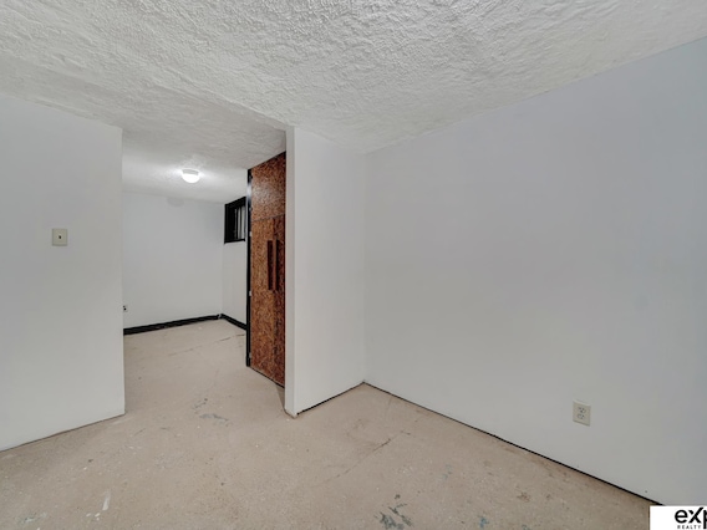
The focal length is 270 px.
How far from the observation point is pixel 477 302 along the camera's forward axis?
206 cm

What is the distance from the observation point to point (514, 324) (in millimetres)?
1904

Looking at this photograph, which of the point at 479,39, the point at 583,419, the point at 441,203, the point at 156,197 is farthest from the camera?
the point at 156,197

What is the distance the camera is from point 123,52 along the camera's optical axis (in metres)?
1.33

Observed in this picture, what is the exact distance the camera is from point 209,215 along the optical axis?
5.11 m

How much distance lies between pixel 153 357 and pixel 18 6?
3.33m

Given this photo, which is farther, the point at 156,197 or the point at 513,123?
the point at 156,197

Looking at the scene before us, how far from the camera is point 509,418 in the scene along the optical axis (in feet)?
6.30

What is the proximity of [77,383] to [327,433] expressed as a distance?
1.89 m

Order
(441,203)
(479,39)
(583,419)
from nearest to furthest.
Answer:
(479,39) < (583,419) < (441,203)

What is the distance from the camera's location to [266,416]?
217 cm

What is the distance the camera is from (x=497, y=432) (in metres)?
1.98

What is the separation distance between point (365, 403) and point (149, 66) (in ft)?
9.11

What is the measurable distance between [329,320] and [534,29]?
2227mm

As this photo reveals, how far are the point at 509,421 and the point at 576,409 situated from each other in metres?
0.41

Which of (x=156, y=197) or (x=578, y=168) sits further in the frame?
(x=156, y=197)

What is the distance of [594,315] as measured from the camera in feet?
5.38

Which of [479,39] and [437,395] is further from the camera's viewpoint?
[437,395]

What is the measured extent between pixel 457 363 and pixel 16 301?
10.3ft

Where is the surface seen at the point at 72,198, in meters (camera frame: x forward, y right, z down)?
(1.92, -2.07, -0.49)

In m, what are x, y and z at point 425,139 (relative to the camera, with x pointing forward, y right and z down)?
(2.34, 0.60, -1.06)

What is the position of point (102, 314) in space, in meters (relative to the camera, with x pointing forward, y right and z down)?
(2.04, -1.96, 0.38)

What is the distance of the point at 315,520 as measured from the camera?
1.31 meters
